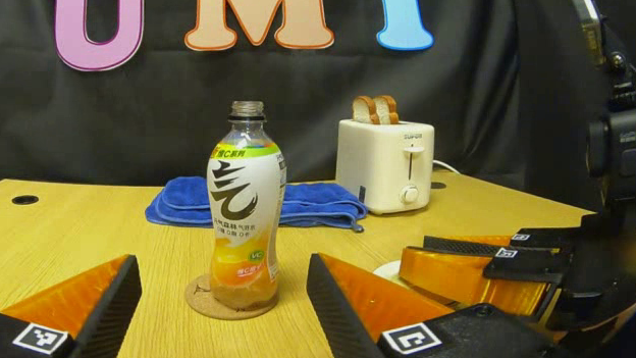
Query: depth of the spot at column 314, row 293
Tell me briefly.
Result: Approximately 6.0 in.
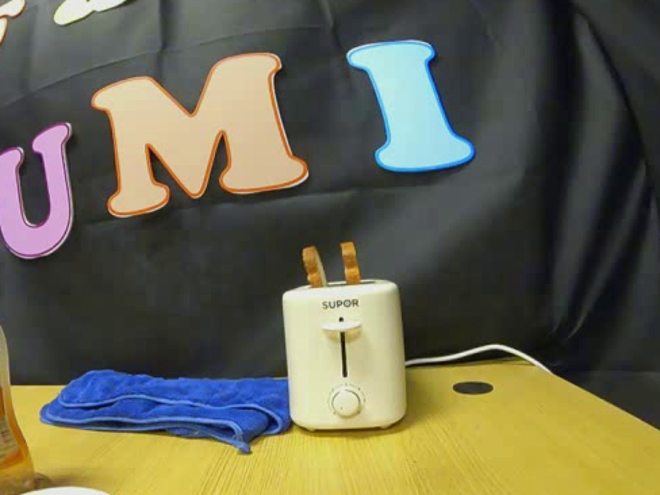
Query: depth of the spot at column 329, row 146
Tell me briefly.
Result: Approximately 29.8 in.
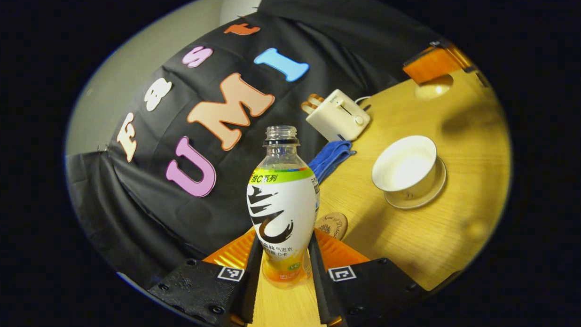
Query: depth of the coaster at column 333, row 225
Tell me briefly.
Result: Approximately 8.1 in.
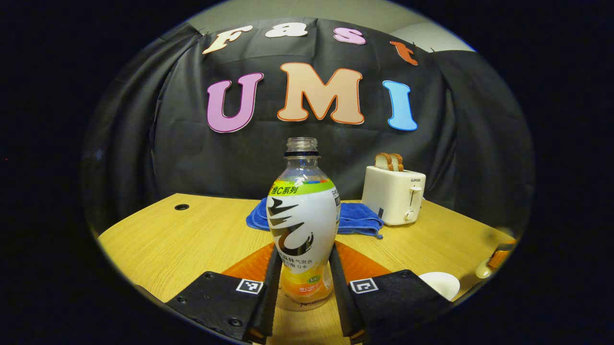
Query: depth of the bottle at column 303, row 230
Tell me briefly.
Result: Approximately 3.6 in.
